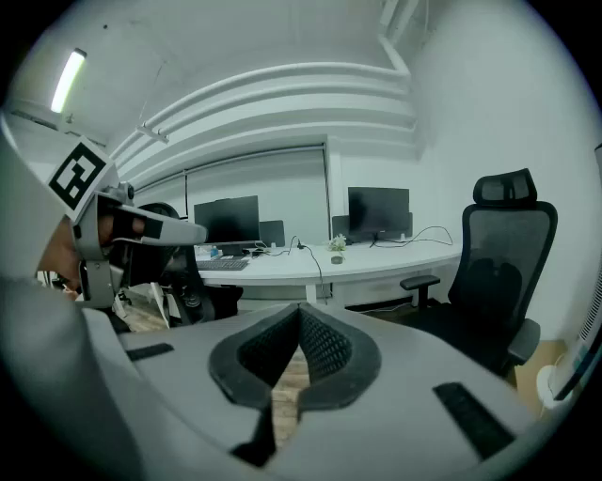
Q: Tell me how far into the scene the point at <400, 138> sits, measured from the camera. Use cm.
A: 111.5 centimetres.
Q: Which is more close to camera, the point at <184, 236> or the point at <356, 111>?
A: The point at <184, 236>.
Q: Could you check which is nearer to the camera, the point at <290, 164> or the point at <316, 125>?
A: The point at <316, 125>.
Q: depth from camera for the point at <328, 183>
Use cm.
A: 136.0 centimetres.
